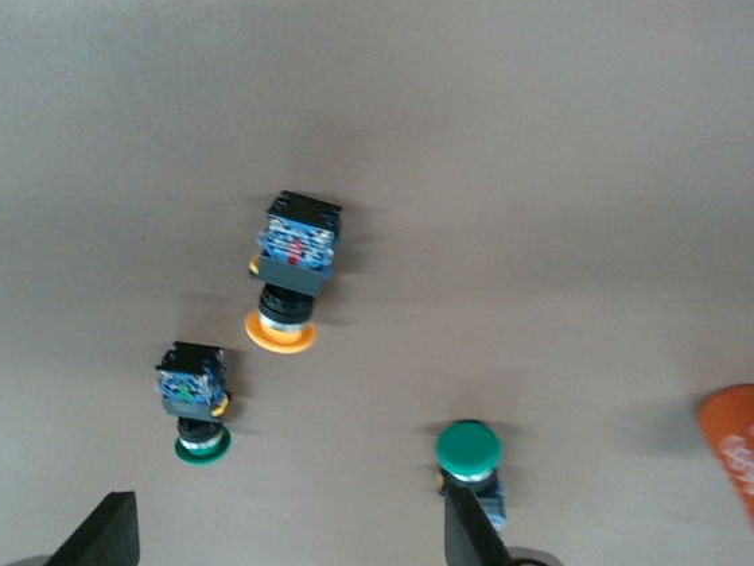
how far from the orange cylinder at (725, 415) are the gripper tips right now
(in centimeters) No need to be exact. Around 25 cm to the orange cylinder at (725, 415).
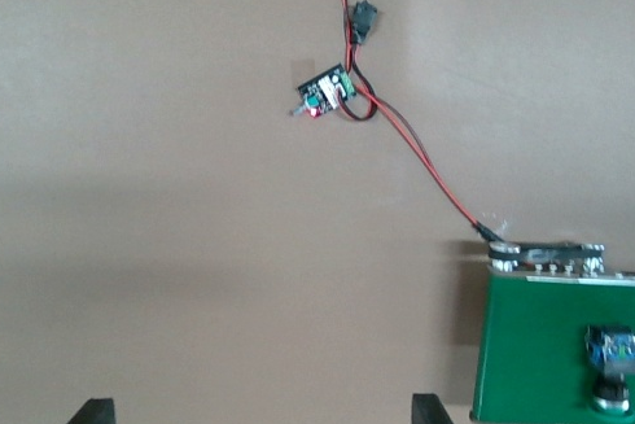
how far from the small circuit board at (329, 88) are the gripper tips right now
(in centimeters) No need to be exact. Around 38 cm to the small circuit board at (329, 88).
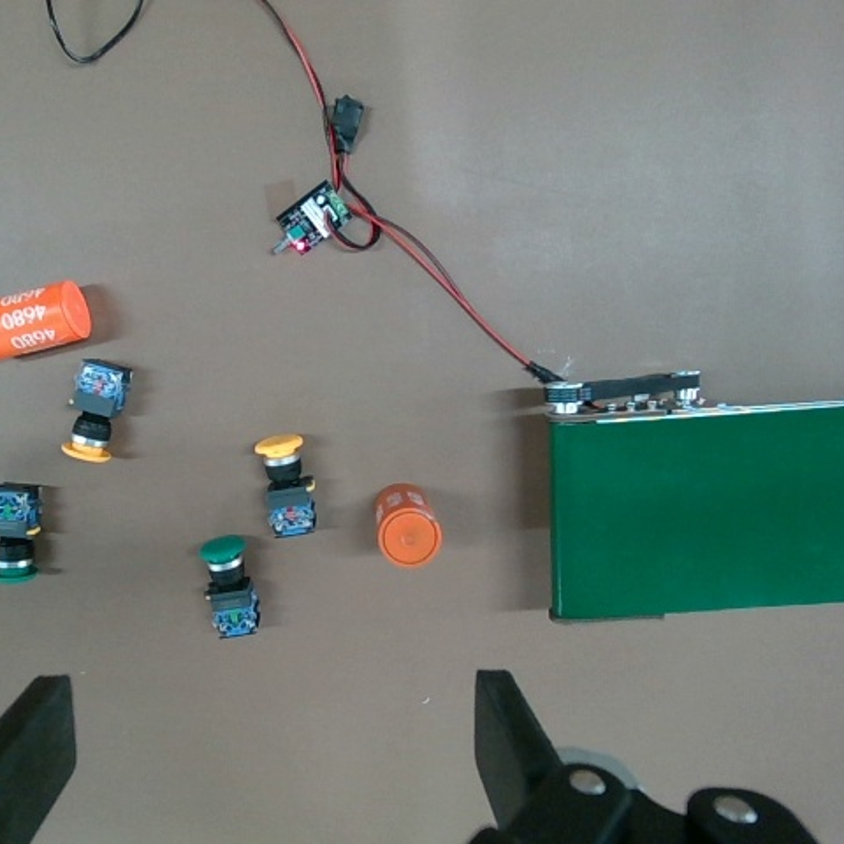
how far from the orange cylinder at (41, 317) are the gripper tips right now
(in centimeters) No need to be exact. Around 42 cm to the orange cylinder at (41, 317).
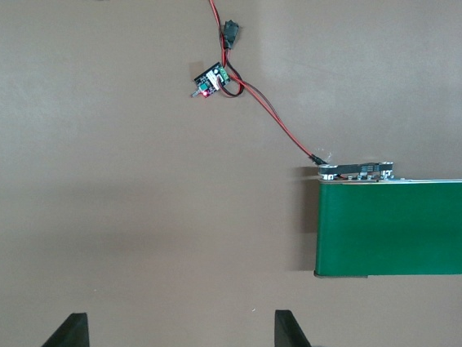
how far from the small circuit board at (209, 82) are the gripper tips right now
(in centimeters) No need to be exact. Around 42 cm to the small circuit board at (209, 82).
